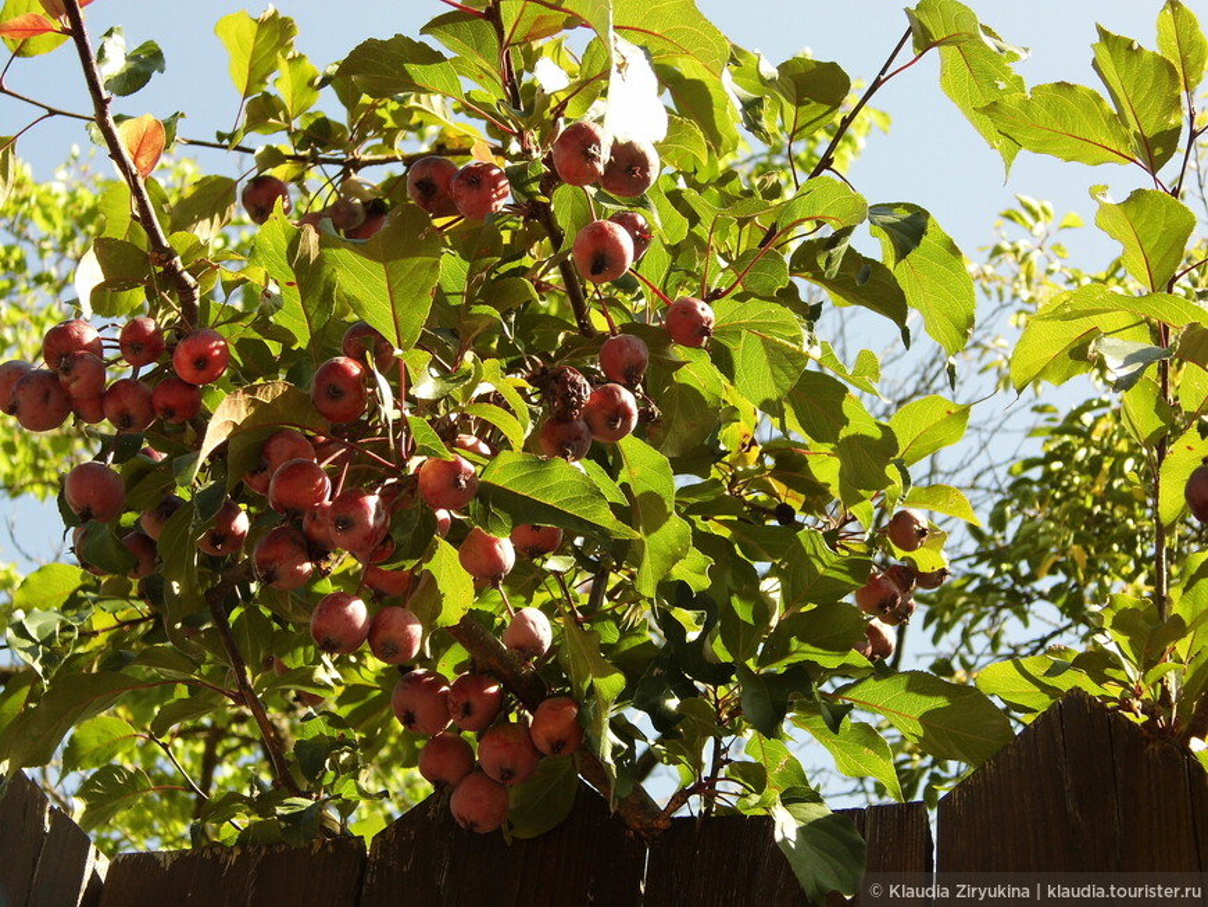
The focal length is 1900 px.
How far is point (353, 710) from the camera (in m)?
1.169
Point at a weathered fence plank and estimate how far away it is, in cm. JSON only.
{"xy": [761, 861], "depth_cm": 87.2}
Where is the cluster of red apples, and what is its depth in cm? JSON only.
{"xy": [894, 586], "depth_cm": 109.2}
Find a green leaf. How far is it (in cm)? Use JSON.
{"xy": [935, 714], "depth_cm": 92.0}
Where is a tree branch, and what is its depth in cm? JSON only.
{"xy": [240, 667], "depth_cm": 104.4}
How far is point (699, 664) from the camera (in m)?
0.949
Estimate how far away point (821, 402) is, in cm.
104.3
